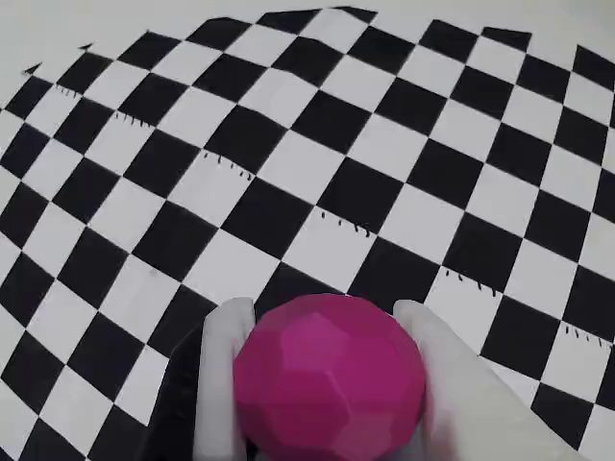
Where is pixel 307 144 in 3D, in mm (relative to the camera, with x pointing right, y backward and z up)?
(-12, -163, 26)

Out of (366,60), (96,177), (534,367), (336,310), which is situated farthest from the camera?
(366,60)

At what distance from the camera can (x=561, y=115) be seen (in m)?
0.174

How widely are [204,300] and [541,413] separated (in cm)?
9.8

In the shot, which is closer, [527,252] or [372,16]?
[527,252]

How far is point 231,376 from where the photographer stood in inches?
3.36

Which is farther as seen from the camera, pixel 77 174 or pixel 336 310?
pixel 77 174

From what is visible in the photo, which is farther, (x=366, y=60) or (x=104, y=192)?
(x=366, y=60)

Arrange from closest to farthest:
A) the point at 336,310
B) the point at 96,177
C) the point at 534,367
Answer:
the point at 336,310, the point at 534,367, the point at 96,177

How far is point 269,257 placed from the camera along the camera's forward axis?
0.145m

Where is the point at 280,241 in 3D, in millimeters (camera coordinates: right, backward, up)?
(-18, -148, -4)

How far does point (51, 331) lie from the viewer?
0.131 metres

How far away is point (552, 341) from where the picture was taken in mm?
136

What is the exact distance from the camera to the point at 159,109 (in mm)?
167

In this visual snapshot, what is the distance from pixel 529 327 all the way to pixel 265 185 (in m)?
0.087

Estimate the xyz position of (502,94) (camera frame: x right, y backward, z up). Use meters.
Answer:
(0.056, -0.177, 0.048)

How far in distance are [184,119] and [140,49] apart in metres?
0.047

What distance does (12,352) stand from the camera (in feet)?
0.415

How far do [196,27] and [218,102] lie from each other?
4.5 cm

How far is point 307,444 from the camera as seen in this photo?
7.5 cm

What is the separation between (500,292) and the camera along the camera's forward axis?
0.470 ft

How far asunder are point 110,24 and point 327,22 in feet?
0.312

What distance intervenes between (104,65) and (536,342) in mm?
182
